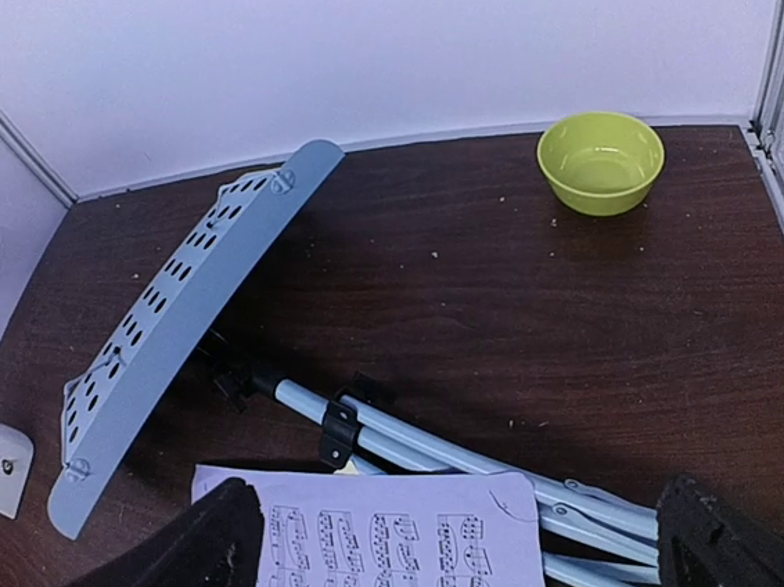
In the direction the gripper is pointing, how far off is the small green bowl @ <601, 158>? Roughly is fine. 15 inches
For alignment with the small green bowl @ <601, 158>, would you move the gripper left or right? Right
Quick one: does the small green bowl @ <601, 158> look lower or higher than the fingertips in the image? Higher
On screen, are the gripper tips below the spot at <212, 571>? No
